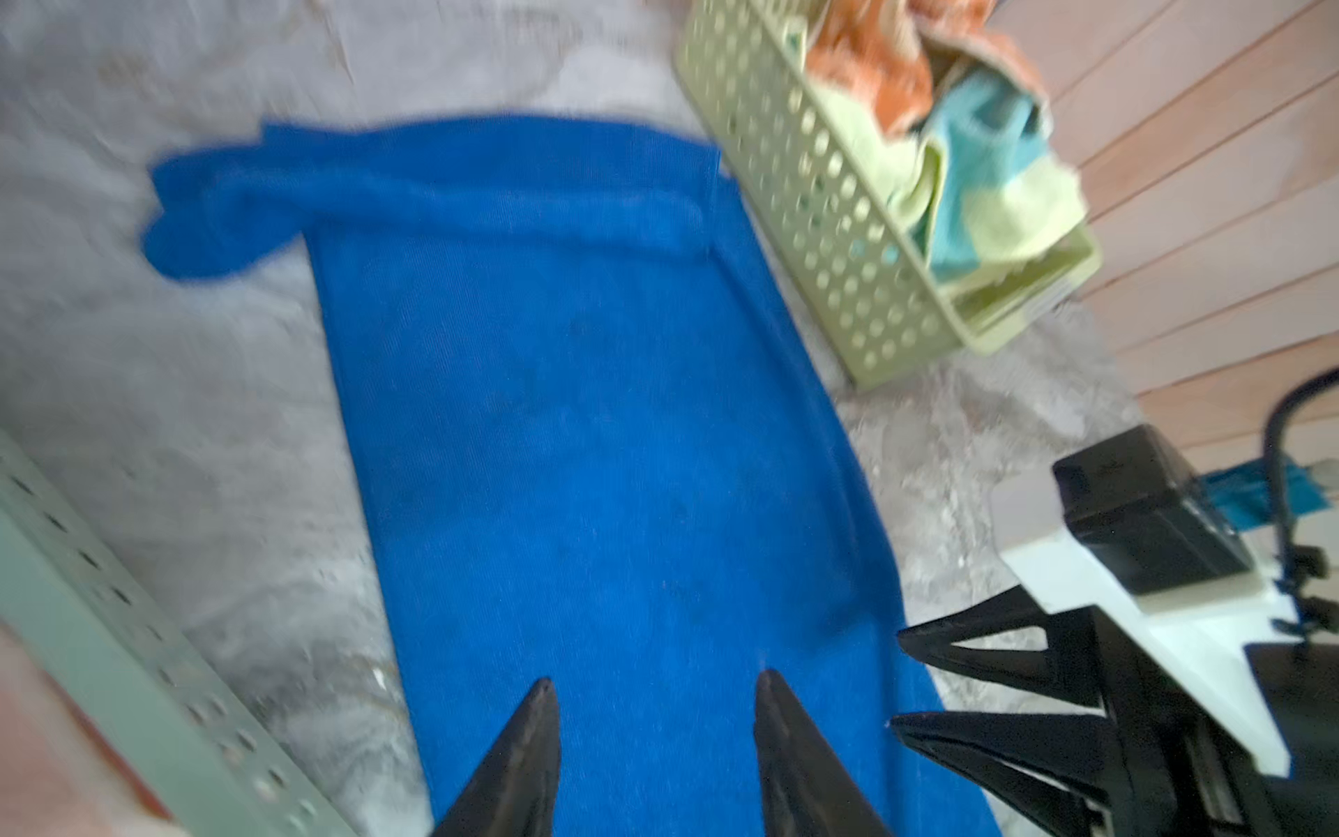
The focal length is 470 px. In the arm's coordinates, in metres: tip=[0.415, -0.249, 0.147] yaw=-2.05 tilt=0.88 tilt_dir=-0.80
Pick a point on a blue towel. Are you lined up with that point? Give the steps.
Blue towel: at (625, 527)
Where the gripper would land, going straight down: (547, 654)
Error right in the image ~ 0.036 m
Error up in the image ~ 0.055 m
Image right, in the arm's axes = (cos(yaw), sin(yaw)) = (cos(-2.05), sin(-2.05)) = (-0.461, -0.887)
Image up, in the arm's axes = (-sin(yaw), cos(yaw)) = (0.887, -0.461)
Move = error right * image right + error up * image up = 0.036 * (-0.461, -0.887) + 0.055 * (0.887, -0.461) = (0.032, -0.057) m
Goal = tip + move = (0.415, -0.249) + (0.032, -0.057) = (0.447, -0.306) m
Length of the move = sqrt(0.032**2 + (-0.057)**2) = 0.065 m
Lined up (within 0.02 m)? 0.065 >= 0.02, so no
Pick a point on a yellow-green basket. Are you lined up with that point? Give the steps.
Yellow-green basket: at (890, 321)
Where the gripper would land, going straight down: (547, 654)
Error right in the image ~ 0.187 m
Error up in the image ~ 0.172 m
Image right, in the arm's axes = (cos(yaw), sin(yaw)) = (cos(-2.05), sin(-2.05)) = (-0.461, -0.887)
Image up, in the arm's axes = (-sin(yaw), cos(yaw)) = (0.887, -0.461)
Move = error right * image right + error up * image up = 0.187 * (-0.461, -0.887) + 0.172 * (0.887, -0.461) = (0.066, -0.245) m
Goal = tip + move = (0.415, -0.249) + (0.066, -0.245) = (0.481, -0.494) m
Length of the move = sqrt(0.066**2 + (-0.245)**2) = 0.254 m
Lined up (within 0.02 m)? 0.254 >= 0.02, so no
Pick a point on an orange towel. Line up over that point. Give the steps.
Orange towel: at (867, 54)
Where the gripper would land, going straight down: (547, 654)
Error right in the image ~ 0.193 m
Error up in the image ~ 0.374 m
Image right, in the arm's axes = (cos(yaw), sin(yaw)) = (cos(-2.05), sin(-2.05)) = (-0.461, -0.887)
Image up, in the arm's axes = (-sin(yaw), cos(yaw)) = (0.887, -0.461)
Move = error right * image right + error up * image up = 0.193 * (-0.461, -0.887) + 0.374 * (0.887, -0.461) = (0.243, -0.344) m
Goal = tip + move = (0.415, -0.249) + (0.243, -0.344) = (0.658, -0.593) m
Length of the move = sqrt(0.243**2 + (-0.344)**2) = 0.421 m
Lined up to begin with (within 0.02 m)? 0.421 >= 0.02, so no
